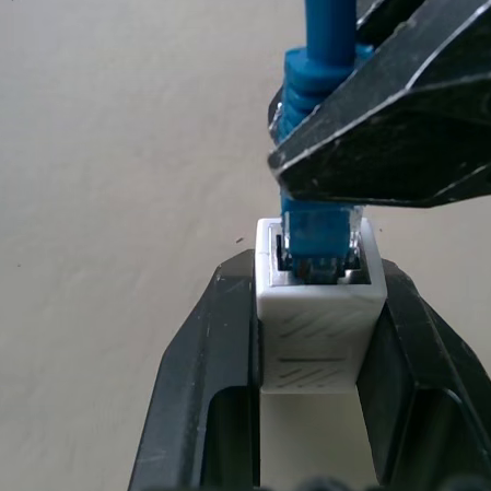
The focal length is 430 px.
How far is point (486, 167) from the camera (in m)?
0.054
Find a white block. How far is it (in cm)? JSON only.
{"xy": [316, 327], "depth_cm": 7.2}
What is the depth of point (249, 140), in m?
0.111
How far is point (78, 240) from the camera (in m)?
0.096
